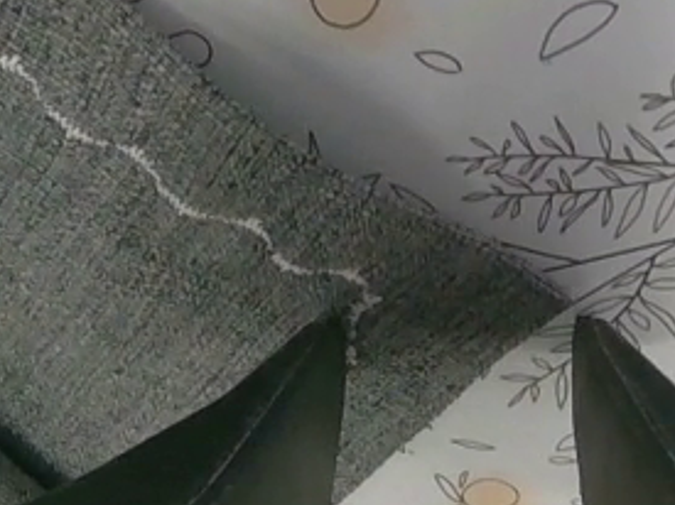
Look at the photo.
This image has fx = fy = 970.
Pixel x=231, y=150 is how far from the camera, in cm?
13.5
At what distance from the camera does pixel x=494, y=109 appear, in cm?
12.6
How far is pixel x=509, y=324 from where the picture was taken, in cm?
14.8
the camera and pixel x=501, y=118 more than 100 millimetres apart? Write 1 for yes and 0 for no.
1
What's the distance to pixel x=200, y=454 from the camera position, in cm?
9.4
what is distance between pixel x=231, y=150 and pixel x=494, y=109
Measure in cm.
3.7
